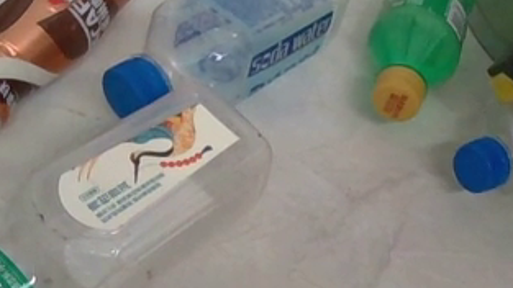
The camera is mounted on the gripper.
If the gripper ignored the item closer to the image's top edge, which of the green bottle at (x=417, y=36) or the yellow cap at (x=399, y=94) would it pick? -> The yellow cap.
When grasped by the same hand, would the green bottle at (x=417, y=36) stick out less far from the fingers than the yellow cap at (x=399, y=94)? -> No.
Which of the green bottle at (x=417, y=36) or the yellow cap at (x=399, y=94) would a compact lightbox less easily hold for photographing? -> The green bottle.
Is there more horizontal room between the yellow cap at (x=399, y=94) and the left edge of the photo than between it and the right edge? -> Yes.
